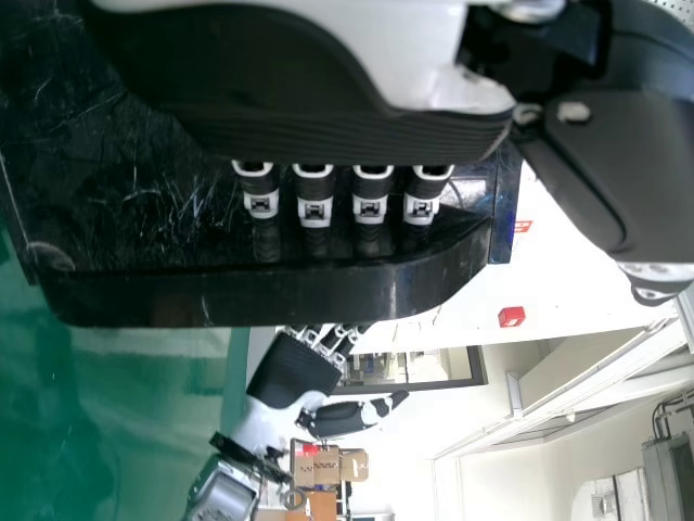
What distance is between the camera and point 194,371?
50.7 centimetres

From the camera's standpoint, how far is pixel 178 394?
45.0 cm

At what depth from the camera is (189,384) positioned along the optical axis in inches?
19.22
